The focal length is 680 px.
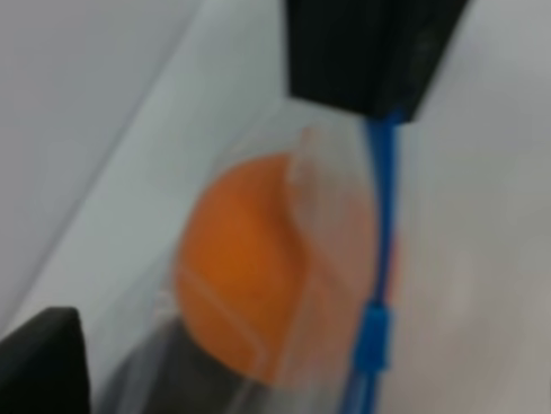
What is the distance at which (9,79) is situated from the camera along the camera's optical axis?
0.440 m

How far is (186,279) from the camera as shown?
0.253 meters

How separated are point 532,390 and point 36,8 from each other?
0.372 metres

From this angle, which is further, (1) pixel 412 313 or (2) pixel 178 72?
(2) pixel 178 72

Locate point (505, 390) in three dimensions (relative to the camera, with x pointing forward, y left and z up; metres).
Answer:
(0.250, -0.084, -0.067)

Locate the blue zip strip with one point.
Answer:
[384,217]

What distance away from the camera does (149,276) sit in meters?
0.409

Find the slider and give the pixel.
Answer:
(371, 335)

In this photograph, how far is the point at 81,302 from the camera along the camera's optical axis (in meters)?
0.440

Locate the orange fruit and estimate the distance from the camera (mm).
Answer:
(247,272), 242 mm

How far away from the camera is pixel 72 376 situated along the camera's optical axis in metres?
0.119

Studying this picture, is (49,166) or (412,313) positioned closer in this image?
(412,313)

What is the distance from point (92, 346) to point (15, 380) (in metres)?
0.327

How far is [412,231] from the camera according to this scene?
305 mm

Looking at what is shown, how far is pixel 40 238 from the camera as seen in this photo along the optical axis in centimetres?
47.7

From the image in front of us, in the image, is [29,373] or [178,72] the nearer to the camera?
[29,373]

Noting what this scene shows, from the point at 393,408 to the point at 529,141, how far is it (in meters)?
0.125

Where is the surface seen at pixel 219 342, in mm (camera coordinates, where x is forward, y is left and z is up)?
(250, 20, -49)

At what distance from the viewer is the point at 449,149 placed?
1.023ft

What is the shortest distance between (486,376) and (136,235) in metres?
0.247
